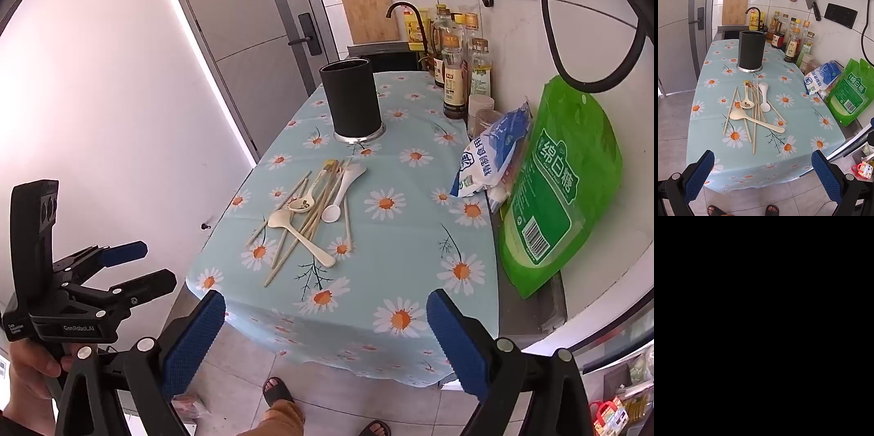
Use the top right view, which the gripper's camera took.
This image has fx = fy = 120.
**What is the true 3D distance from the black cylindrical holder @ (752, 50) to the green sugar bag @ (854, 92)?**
The distance is about 399 millimeters.

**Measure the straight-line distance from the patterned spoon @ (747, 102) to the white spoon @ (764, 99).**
Roughly 54 millimeters in a straight line.

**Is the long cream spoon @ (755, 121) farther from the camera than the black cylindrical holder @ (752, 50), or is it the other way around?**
It would be the black cylindrical holder.

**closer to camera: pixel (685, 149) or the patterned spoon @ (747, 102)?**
Going with the patterned spoon @ (747, 102).

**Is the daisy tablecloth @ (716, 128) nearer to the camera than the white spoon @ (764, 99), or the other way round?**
The daisy tablecloth is in front.

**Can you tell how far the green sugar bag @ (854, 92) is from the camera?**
It's roughly 326 millimeters from the lens.

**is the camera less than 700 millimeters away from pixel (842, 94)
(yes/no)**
Yes.

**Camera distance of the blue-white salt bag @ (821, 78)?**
449 millimeters, roughly.

